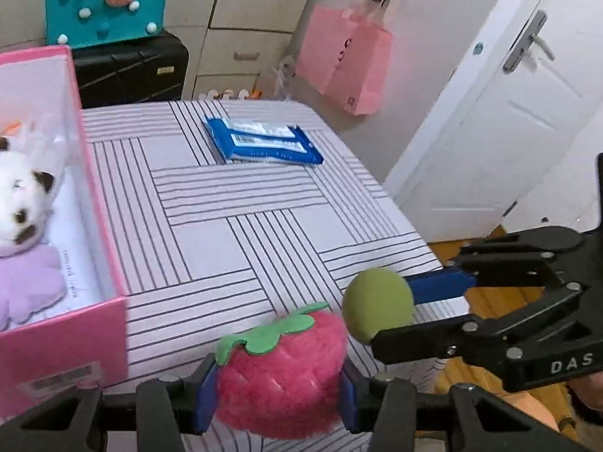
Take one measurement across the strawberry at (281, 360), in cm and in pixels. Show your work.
Real size ≈ 5.1 cm
Endpoints: (280, 439), (282, 316)
Size in the image = √((282 - 280)² + (439 - 316)²) = 123 px
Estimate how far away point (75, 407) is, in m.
0.087
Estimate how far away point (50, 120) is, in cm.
31.6
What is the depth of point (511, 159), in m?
1.161
